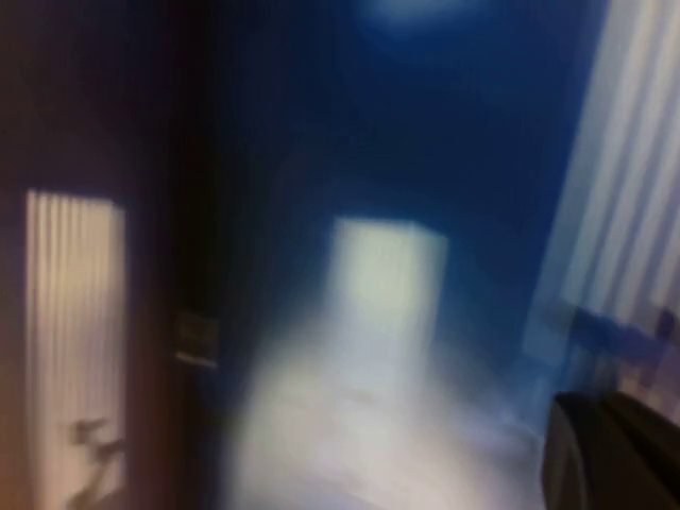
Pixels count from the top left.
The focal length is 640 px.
1. What's the distance from my viewpoint to point (615, 424)?
(a) 10 cm (b) 6 cm
(a) 10 cm
2. closest to cam between point (551, 430) and point (629, 461)?
(a) point (629, 461) (b) point (551, 430)
(a) point (629, 461)
3. Along the optical axis, what's the offset from point (571, 462) to point (675, 272) in centimeters? Roughly is fine.
2 cm.
4. How far into the scene is point (580, 406), counting from the camera?
(a) 11 cm (b) 6 cm
(a) 11 cm
5. At what distance from the camera does point (634, 439) appear?
(a) 10 cm (b) 5 cm
(a) 10 cm
